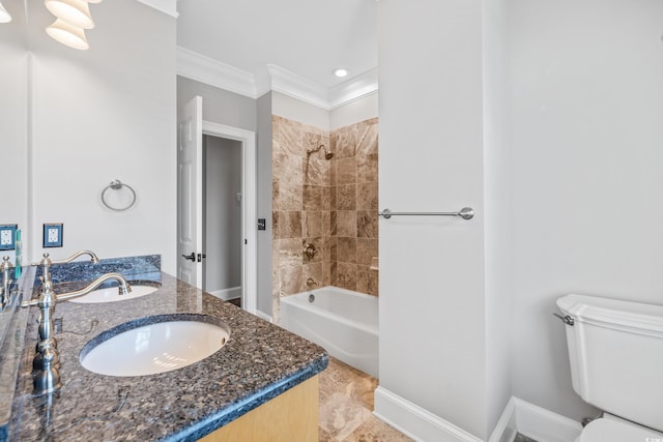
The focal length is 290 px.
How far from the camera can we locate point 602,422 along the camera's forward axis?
107cm

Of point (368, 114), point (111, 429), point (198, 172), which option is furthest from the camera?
point (368, 114)

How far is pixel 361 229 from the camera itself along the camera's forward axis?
10.1 feet

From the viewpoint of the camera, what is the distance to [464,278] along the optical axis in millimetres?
1355

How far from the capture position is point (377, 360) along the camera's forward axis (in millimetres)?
2102

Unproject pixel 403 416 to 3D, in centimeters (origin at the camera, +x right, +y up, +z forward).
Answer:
(39, -106, 157)

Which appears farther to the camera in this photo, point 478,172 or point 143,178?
point 143,178

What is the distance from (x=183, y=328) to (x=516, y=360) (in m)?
1.72

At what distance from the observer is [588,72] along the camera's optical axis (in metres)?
1.41

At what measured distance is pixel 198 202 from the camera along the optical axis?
2004 mm

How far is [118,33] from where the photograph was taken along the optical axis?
1699mm

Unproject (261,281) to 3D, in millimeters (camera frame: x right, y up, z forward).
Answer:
(-727, -625, 3014)

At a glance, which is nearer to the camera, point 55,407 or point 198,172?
point 55,407

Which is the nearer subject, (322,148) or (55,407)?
(55,407)

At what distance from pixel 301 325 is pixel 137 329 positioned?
6.20ft

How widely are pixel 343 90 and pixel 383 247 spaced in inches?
85.9

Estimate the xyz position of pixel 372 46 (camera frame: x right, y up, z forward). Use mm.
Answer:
(345, 1476, 2441)

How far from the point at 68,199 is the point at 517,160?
2451 mm

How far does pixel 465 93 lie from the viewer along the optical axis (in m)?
1.36

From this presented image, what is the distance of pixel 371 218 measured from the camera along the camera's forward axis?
9.78 ft

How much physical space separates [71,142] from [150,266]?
2.58 ft

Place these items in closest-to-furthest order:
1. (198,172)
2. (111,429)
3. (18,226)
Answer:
(111,429) < (18,226) < (198,172)

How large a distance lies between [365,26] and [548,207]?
1790 millimetres
